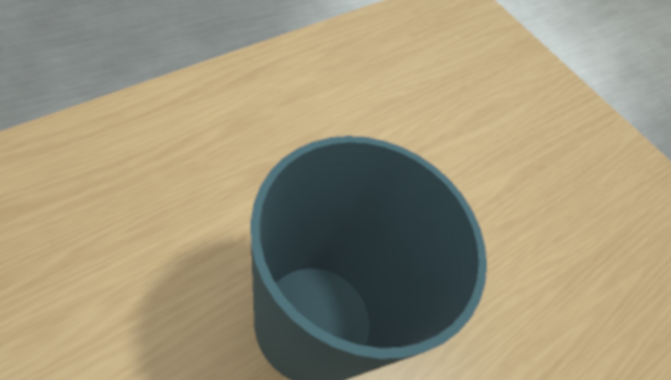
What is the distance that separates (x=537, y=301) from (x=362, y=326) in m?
0.101

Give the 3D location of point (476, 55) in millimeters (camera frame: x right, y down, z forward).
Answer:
(99, -96, 394)

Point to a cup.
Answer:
(359, 259)

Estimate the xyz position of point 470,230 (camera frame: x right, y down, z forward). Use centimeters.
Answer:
(4.8, 1.4, 20.0)

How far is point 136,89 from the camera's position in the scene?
0.308 metres

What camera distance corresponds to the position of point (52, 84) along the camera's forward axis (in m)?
0.298

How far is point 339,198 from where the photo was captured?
231 millimetres

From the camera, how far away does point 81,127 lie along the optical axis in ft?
0.941

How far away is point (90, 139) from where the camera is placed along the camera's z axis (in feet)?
0.933

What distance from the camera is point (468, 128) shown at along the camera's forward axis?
354 millimetres

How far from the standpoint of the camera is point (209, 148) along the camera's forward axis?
300mm

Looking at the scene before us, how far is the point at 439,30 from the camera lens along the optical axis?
1.311 ft
